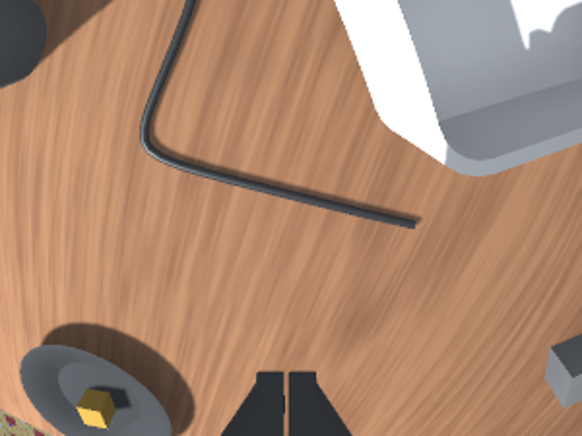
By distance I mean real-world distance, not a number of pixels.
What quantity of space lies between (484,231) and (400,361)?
0.108 m

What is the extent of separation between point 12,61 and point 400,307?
266 millimetres

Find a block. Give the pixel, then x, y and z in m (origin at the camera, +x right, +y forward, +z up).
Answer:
(575, 369), at (0.217, 0.219, -0.111)

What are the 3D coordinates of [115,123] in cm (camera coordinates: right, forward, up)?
(-9.6, 19.3, 5.3)

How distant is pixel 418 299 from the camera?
0.231 metres

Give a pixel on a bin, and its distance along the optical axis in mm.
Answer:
(518, 8), 162 mm

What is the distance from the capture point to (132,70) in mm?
182

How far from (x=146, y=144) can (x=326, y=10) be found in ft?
0.380

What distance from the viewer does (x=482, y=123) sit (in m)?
0.159

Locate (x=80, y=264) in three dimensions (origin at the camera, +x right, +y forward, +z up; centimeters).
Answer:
(-13.9, 22.6, -3.0)

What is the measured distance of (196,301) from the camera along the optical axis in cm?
23.4

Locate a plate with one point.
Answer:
(72, 378)

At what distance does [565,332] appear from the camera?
244 mm

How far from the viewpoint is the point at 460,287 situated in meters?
0.228

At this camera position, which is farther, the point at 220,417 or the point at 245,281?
the point at 220,417

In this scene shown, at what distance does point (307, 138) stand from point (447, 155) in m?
0.090

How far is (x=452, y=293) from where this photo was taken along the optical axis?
0.229 metres

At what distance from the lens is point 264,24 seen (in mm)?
174

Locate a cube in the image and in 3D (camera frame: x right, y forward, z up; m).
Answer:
[96, 407], at (-0.153, 0.248, -0.148)
